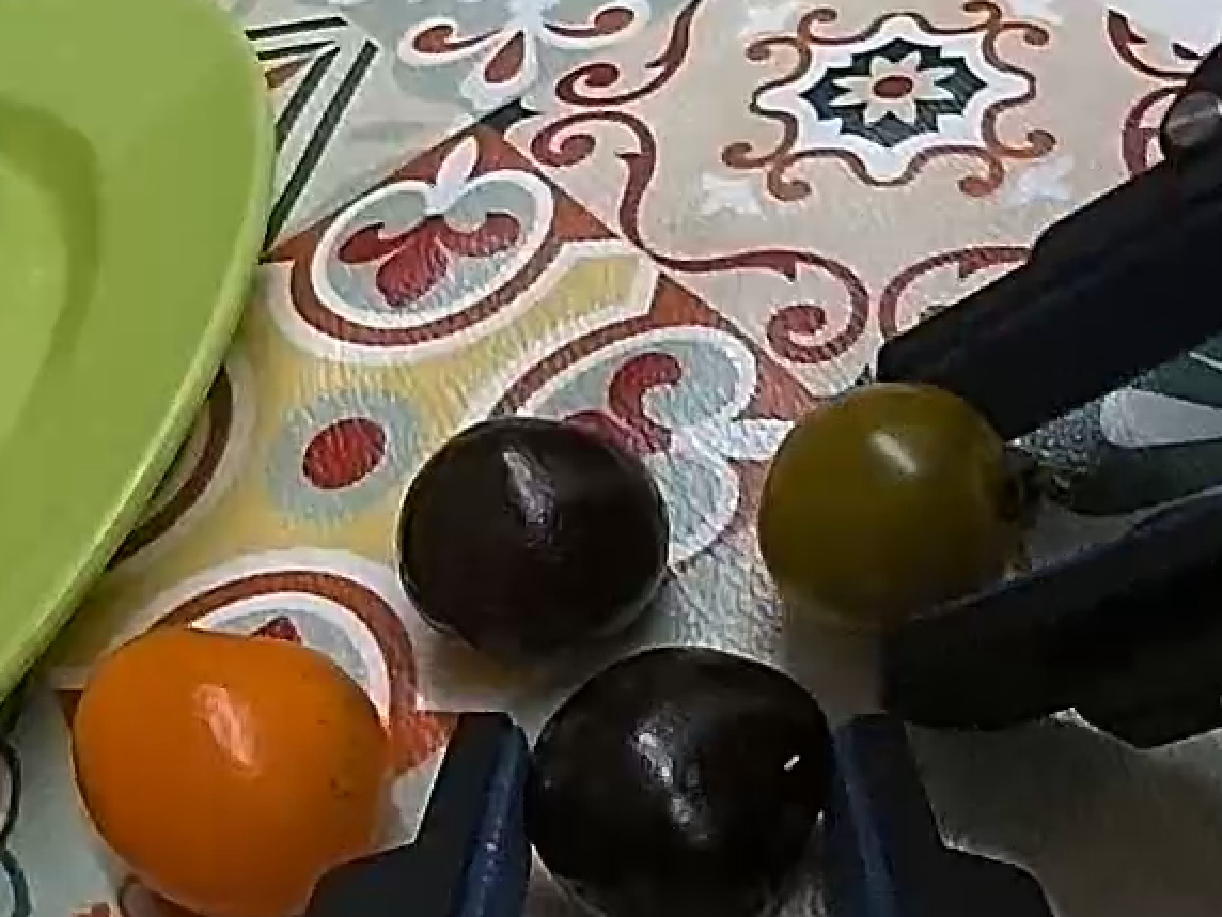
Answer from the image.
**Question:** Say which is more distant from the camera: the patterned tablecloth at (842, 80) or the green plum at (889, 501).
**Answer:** the patterned tablecloth

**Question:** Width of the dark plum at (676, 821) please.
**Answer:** 2.7 cm

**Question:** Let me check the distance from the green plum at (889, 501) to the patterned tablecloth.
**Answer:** 10.1 cm

